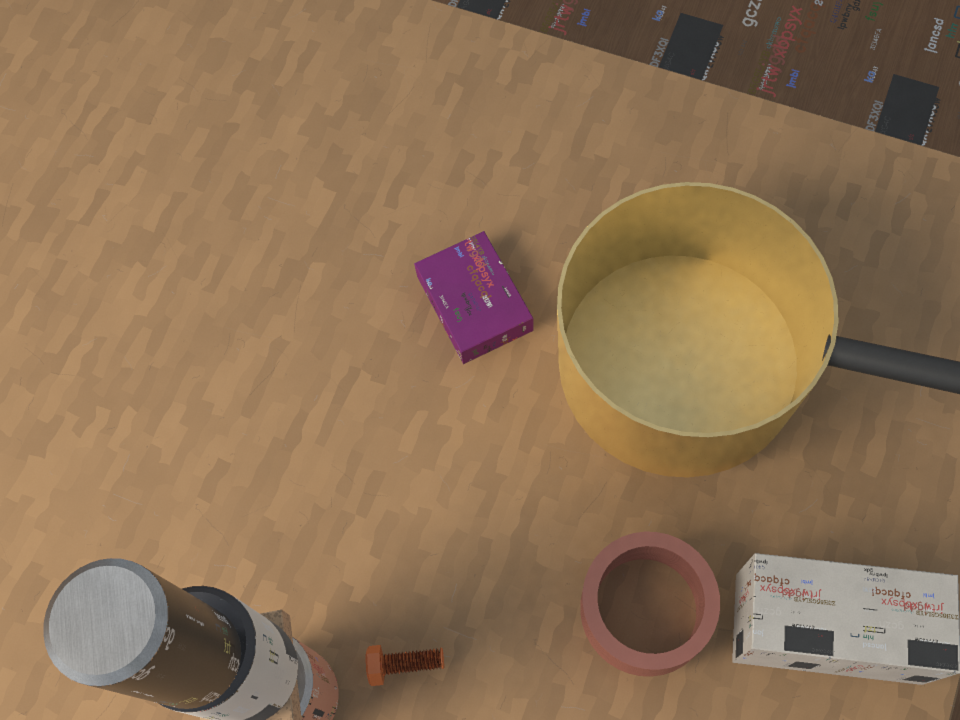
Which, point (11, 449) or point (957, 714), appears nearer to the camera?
point (11, 449)

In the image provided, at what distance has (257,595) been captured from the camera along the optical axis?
869mm

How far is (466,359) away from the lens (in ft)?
3.025

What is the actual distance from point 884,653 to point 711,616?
0.116 m

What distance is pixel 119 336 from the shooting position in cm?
95.4

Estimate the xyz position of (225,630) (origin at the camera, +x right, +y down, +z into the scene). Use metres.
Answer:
(-0.128, 0.136, 0.570)

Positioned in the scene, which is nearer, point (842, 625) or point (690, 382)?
point (842, 625)

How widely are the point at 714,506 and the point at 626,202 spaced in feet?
0.799

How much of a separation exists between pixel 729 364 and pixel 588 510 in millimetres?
166

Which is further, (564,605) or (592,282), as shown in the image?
(592,282)

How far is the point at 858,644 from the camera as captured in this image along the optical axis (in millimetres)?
754

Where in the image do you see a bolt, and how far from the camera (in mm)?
(399, 662), 828 mm

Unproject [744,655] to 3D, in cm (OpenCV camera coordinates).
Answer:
(18.5, 20.6, 79.1)

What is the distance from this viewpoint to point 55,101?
104.3cm

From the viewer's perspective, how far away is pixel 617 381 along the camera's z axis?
91.3cm

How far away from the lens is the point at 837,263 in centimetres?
94.5

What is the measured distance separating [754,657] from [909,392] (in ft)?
0.851

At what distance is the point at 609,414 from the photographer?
808mm
